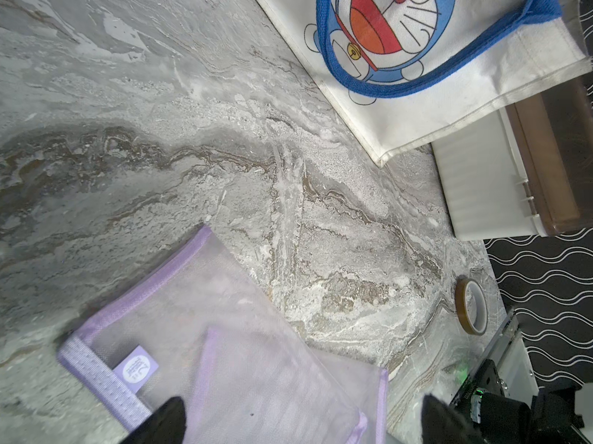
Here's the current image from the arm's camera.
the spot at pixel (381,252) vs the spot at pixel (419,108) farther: the spot at pixel (381,252)
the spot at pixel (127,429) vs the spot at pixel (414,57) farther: the spot at pixel (414,57)
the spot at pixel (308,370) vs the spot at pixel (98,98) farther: the spot at pixel (308,370)
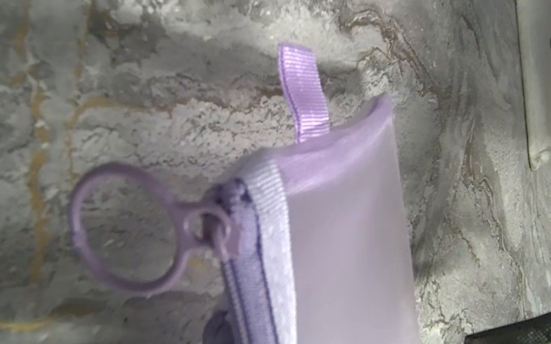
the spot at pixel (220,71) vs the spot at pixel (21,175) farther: the spot at pixel (220,71)
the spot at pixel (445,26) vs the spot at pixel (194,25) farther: the spot at pixel (445,26)
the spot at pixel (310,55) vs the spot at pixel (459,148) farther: the spot at pixel (459,148)
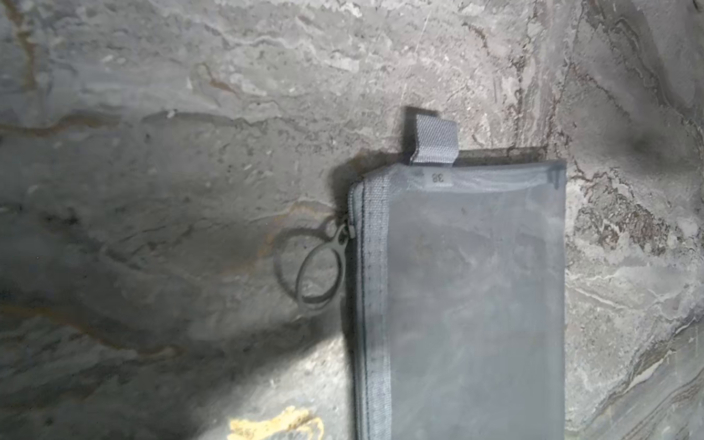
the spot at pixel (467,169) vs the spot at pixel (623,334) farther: the spot at pixel (623,334)
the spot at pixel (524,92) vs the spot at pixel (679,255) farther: the spot at pixel (679,255)
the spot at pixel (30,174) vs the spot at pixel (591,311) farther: the spot at pixel (591,311)
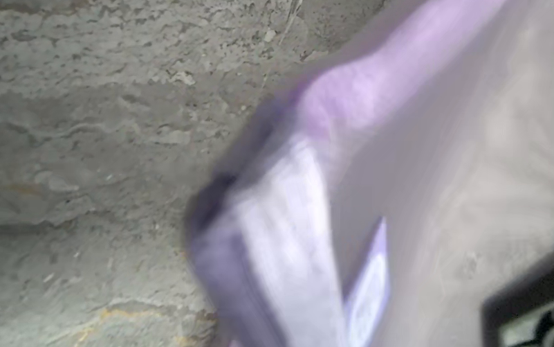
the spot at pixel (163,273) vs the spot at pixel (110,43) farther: the spot at pixel (163,273)
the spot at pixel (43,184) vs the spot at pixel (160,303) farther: the spot at pixel (160,303)
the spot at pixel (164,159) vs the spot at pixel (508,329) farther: the spot at pixel (164,159)
